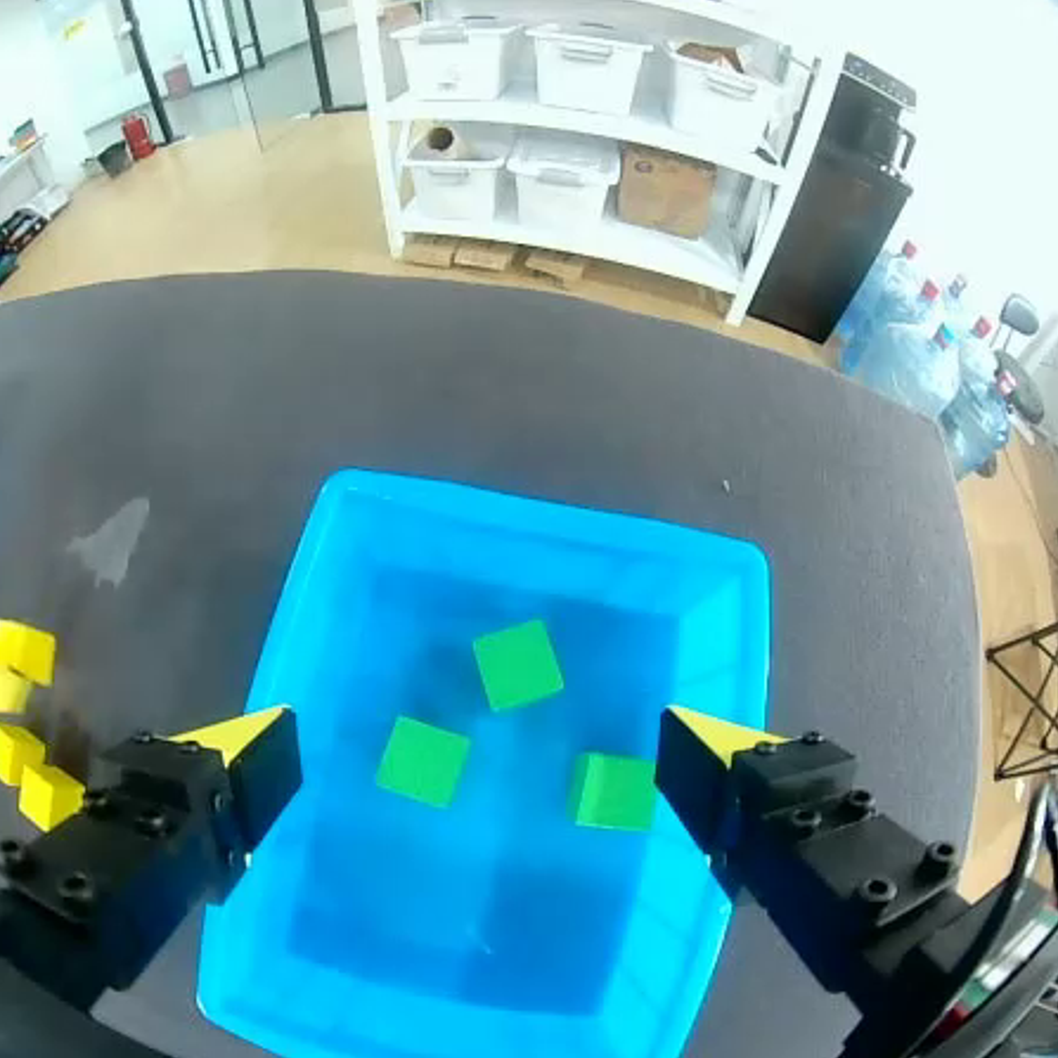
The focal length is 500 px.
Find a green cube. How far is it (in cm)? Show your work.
Location: (519, 668)
Edge pixels: (481, 677), (553, 654)
Size in the image = sqrt((553 - 481)^2 + (677 - 654)^2) = 76 px
True size: about 2.9 cm
Distance from the camera = focal length * true size / size in the image = 500 * 2.9 / 76 = 19.1 cm
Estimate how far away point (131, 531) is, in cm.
25.1
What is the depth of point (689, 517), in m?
0.254
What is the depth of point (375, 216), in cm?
150.8
